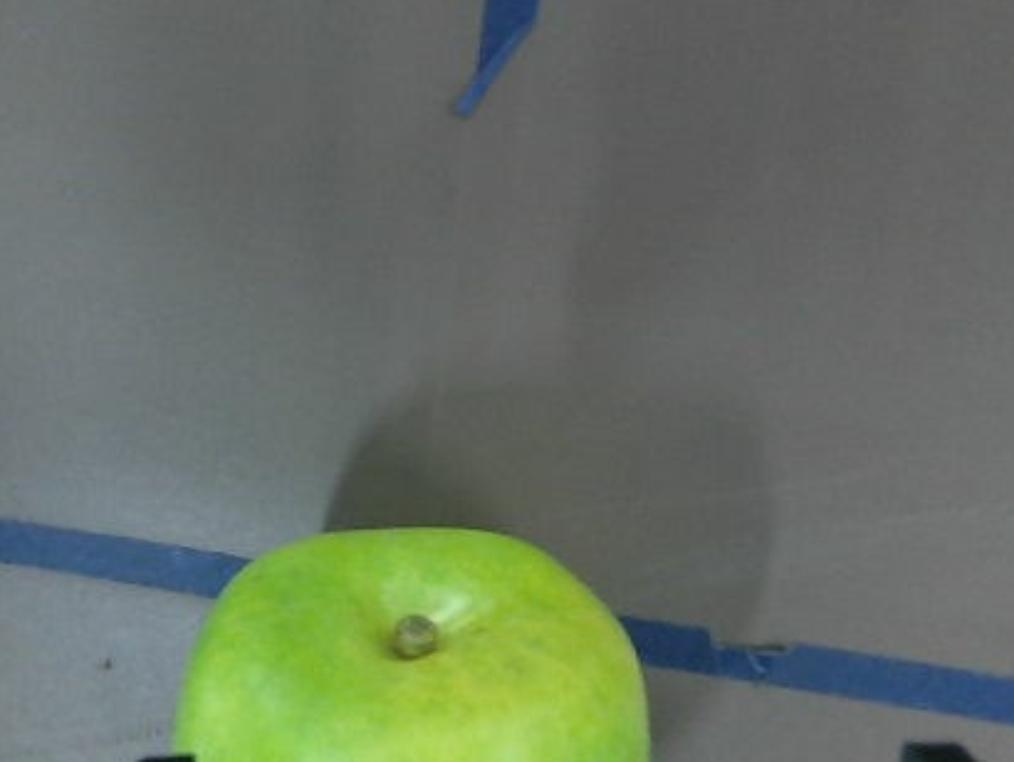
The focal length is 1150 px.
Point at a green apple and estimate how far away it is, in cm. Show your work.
Location: (411, 718)
Opposite edges: (176, 740), (646, 740)
Size in the image = 646 - 176 = 470 px
Actual size ~ 7.4 cm
Depth = focal length * actual size / size in the image = 1150 * 7.4 / 470 = 18.1 cm
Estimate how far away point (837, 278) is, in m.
0.21
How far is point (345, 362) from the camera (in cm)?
22.7
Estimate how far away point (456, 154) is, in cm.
21.6
